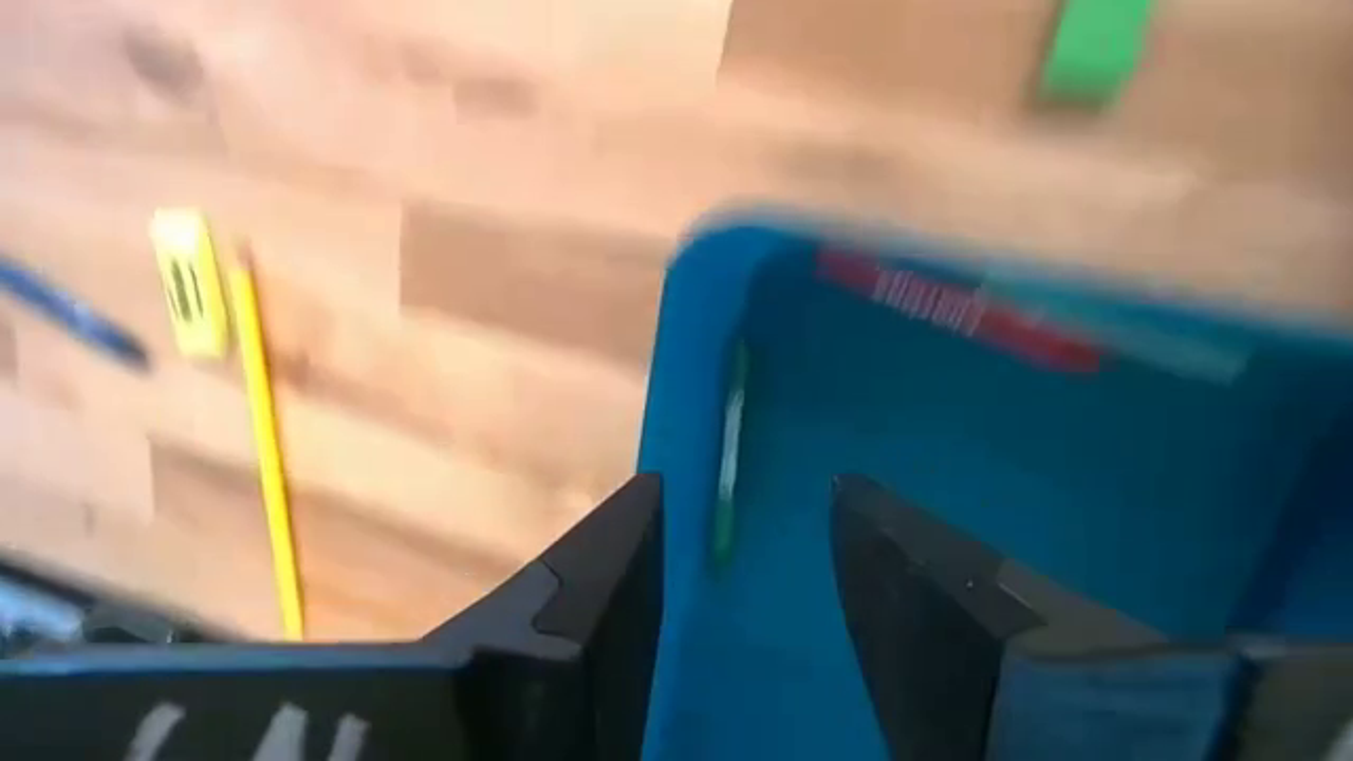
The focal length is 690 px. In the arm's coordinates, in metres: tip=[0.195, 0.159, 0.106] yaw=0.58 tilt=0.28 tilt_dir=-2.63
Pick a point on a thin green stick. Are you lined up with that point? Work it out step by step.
Thin green stick: pixel (728, 476)
Where the gripper would land: (827, 321)
Offset right in the picture ≈ -0.030 m
Offset up in the picture ≈ -0.057 m
Picture right, in the arm's axes = (cos(yaw), sin(yaw)) = (cos(0.58), sin(0.58)) = (0.836, 0.548)
Picture up, in the arm's axes = (-sin(yaw), cos(yaw)) = (-0.548, 0.836)
Move = offset right × picture right + offset up × picture up = -0.030 × (0.836, 0.548) + (-0.057) × (-0.548, 0.836) = (0.006, -0.064) m
Goal = tip + move = (0.195, 0.159) + (0.006, -0.064) = (0.201, 0.095) m
Distance to move = √(0.006² + (-0.064)²) = 0.064 m
Lined up (within 0.02 m)? 0.064 ≥ 0.02, so no
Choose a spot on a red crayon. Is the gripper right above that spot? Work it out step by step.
Red crayon: pixel (954, 307)
Where the gripper would land: (827, 321)
Offset right in the picture ≈ 0.037 m
Offset up in the picture ≈ 0.007 m
Picture right, in the arm's axes = (cos(yaw), sin(yaw)) = (cos(0.58), sin(0.58)) = (0.836, 0.548)
Picture up, in the arm's axes = (-sin(yaw), cos(yaw)) = (-0.548, 0.836)
Move = offset right × picture right + offset up × picture up = 0.037 × (0.836, 0.548) + 0.007 × (-0.548, 0.836) = (0.027, 0.026) m
Goal = tip + move = (0.195, 0.159) + (0.027, 0.026) = (0.222, 0.185) m
Distance to move = √(0.027² + 0.026²) = 0.037 m
Lined up (within 0.02 m)? 0.037 ≥ 0.02, so no
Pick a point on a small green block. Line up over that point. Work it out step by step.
Small green block: pixel (1100, 49)
Where the gripper would land: (827, 321)
Offset right in the picture ≈ 0.065 m
Offset up in the picture ≈ 0.078 m
Picture right, in the arm's axes = (cos(yaw), sin(yaw)) = (cos(0.58), sin(0.58)) = (0.836, 0.548)
Picture up, in the arm's axes = (-sin(yaw), cos(yaw)) = (-0.548, 0.836)
Move = offset right × picture right + offset up × picture up = 0.065 × (0.836, 0.548) + 0.078 × (-0.548, 0.836) = (0.012, 0.101) m
Goal = tip + move = (0.195, 0.159) + (0.012, 0.101) = (0.207, 0.260) m
Distance to move = √(0.012² + 0.101²) = 0.102 m
Already lined up (within 0.02 m)? 0.102 ≥ 0.02, so no
